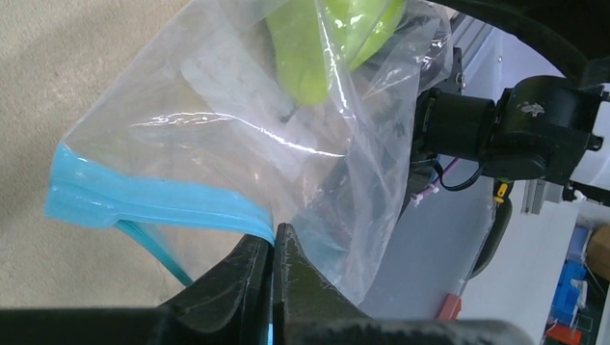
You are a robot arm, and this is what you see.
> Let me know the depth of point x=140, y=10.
around 16.8 centimetres
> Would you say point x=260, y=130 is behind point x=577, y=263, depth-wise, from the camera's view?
no
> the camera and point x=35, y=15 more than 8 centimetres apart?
yes
